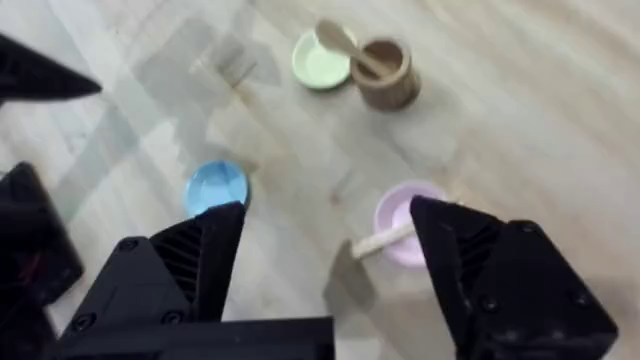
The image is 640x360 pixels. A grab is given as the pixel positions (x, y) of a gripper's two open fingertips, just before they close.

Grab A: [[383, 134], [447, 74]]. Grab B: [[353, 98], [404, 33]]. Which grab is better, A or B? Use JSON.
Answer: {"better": "B", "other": "misses"}

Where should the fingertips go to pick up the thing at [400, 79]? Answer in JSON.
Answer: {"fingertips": [[343, 88], [398, 29]]}

